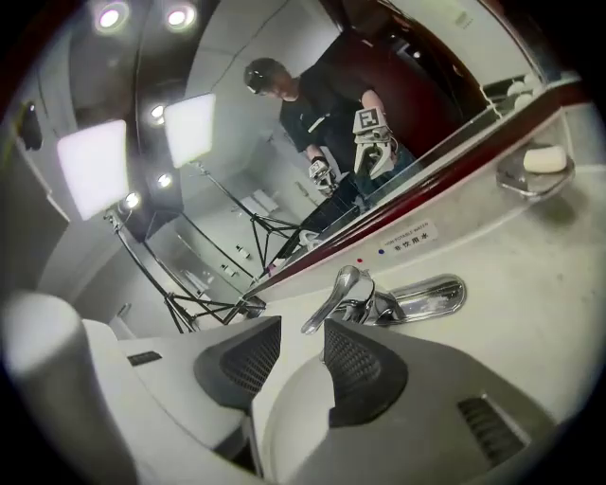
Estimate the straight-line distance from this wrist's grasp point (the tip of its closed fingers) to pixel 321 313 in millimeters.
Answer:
73

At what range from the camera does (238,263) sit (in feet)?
4.468

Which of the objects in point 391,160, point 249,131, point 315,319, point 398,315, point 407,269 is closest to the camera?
point 315,319

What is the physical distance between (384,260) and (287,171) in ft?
5.875

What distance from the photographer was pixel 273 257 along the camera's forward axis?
166.1 cm

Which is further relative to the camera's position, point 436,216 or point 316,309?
point 316,309

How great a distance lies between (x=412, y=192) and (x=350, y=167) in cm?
72.7

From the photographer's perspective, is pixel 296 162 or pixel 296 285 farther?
pixel 296 162

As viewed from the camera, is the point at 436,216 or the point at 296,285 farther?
the point at 296,285

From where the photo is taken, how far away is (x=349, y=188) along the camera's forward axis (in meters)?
2.123

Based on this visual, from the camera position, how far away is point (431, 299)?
162mm

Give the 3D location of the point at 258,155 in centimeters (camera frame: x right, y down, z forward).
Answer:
(-62.7, -121.0, 169.6)

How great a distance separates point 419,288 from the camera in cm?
19.0

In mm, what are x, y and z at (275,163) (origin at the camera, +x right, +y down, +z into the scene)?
(-396, -1073, 1698)

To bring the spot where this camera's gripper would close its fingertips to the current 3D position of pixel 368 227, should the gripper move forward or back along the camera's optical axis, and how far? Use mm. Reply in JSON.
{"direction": "forward", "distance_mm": 130}

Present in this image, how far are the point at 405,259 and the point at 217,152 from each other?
2.051m

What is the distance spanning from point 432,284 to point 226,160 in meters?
2.278

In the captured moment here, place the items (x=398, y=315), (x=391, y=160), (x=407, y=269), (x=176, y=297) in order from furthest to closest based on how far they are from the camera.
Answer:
(x=176, y=297), (x=391, y=160), (x=407, y=269), (x=398, y=315)

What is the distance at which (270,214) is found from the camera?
1797 mm

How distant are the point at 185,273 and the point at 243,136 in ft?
5.763

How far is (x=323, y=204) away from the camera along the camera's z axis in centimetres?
183.3

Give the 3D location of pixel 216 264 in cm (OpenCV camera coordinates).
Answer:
(-88.6, 19.3, 128.3)

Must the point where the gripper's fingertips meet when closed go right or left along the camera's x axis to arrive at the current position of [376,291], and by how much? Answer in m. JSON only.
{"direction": "right", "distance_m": 0.117}

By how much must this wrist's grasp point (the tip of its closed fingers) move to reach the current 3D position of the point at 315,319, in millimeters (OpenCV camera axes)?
(19, 37, 55)

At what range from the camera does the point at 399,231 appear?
0.708 ft

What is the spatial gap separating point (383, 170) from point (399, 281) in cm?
28.1

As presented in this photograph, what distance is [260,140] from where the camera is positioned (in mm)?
1566
